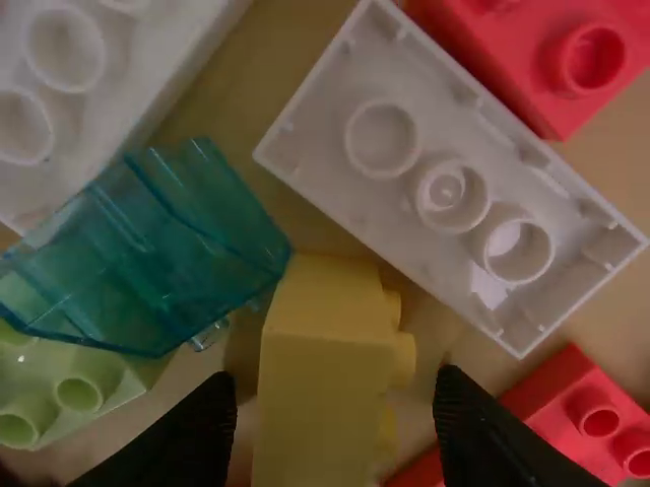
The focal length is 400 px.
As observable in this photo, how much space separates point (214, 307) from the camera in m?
0.073

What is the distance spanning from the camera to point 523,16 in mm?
55

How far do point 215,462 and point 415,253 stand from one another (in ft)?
0.194

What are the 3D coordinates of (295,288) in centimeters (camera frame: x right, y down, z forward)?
(-0.7, 0.7, 6.9)

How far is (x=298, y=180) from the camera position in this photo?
0.069m

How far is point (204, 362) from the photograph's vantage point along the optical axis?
9.7 centimetres

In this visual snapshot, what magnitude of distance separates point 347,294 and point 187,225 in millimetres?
30

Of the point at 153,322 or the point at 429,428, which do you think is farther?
the point at 429,428

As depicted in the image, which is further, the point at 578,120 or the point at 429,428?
the point at 429,428

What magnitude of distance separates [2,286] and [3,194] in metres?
0.022

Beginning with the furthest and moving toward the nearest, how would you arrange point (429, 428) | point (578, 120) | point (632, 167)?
point (429, 428), point (632, 167), point (578, 120)

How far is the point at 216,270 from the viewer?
71 mm

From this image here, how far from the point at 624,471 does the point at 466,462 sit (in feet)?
0.148

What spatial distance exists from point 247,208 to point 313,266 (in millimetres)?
18

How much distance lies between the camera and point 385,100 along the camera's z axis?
2.53 inches

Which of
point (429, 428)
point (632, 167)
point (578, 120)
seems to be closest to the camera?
point (578, 120)

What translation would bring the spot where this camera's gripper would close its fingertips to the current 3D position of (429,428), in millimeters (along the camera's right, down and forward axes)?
(24, 13, 7)

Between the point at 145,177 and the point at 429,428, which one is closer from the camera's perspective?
the point at 145,177

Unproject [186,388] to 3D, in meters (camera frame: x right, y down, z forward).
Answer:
(-0.037, 0.036, 0.100)

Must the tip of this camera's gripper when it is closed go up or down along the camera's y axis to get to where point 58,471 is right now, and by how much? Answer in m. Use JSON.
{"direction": "down", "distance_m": 0.028}

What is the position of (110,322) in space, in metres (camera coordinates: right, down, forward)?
(-0.037, 0.012, 0.065)

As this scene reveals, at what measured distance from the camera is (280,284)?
7.2 cm

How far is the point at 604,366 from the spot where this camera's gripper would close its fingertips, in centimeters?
6.6

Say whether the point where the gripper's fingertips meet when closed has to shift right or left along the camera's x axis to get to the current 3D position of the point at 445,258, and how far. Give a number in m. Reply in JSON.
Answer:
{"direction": "right", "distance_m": 0.021}

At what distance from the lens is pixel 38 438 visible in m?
0.074

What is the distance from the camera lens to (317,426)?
6.1cm

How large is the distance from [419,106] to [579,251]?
1.64 inches
